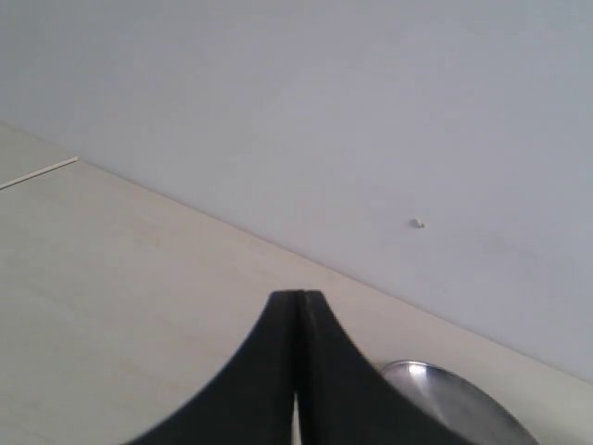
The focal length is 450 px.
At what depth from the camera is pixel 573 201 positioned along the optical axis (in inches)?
25.74

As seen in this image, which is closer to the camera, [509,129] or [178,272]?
[178,272]

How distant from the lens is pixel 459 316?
740mm

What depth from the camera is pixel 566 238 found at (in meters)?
0.674

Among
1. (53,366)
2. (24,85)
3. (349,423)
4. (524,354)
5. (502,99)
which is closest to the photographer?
(349,423)

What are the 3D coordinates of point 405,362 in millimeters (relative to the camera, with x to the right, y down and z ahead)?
(130, 189, 540)

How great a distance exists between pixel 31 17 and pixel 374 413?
745 mm

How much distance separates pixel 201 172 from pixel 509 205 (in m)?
0.457

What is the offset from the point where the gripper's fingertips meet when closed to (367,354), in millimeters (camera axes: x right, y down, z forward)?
(86, 152, 433)

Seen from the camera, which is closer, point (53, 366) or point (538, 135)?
point (53, 366)

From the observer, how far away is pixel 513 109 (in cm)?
61.7

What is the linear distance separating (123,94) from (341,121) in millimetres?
318

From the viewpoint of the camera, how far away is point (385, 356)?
0.566 metres

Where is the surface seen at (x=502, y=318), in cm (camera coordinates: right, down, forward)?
(33.1, 18.5, 73.2)

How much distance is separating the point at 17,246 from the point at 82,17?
1.113ft

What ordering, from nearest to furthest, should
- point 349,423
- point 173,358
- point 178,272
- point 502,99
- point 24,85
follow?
point 349,423, point 173,358, point 178,272, point 502,99, point 24,85

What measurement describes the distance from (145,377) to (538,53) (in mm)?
588

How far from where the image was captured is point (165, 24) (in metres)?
0.625

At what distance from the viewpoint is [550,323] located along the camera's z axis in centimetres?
72.6

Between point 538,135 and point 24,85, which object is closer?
point 538,135

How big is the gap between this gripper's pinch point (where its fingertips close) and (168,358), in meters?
0.338

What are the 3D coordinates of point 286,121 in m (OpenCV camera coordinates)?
(-0.011, -0.115, 0.656)

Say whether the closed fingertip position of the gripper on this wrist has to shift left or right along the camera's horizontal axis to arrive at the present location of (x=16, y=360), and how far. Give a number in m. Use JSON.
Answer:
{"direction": "left", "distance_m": 0.215}

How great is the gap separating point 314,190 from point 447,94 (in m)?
0.228

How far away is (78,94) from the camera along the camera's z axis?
675 millimetres

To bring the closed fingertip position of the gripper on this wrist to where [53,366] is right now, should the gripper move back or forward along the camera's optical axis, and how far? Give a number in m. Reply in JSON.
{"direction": "forward", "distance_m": 0.242}

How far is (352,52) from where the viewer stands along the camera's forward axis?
61.2cm
